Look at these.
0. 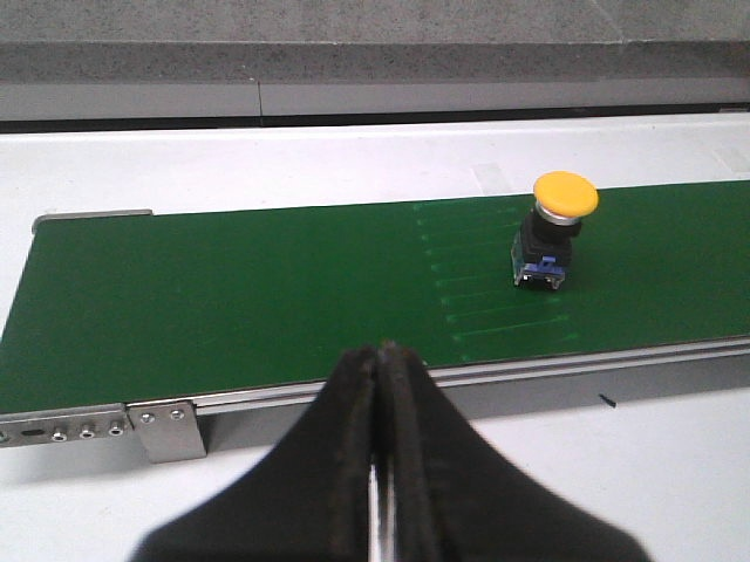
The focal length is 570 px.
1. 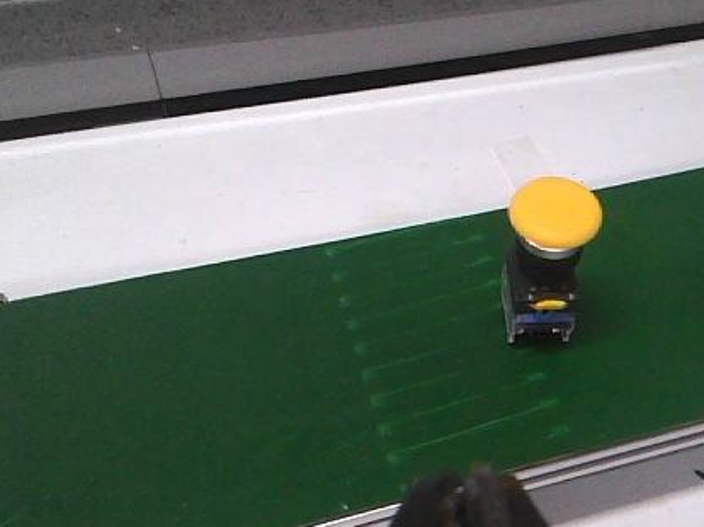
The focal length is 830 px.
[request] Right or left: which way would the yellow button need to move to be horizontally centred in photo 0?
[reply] left
